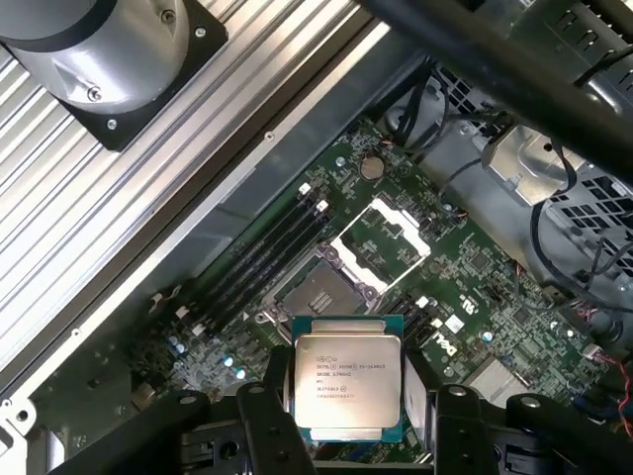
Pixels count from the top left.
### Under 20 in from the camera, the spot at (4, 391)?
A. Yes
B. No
A

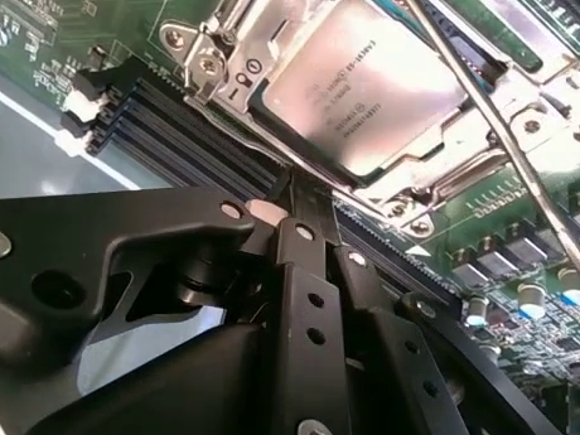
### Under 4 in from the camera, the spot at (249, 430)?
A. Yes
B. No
A

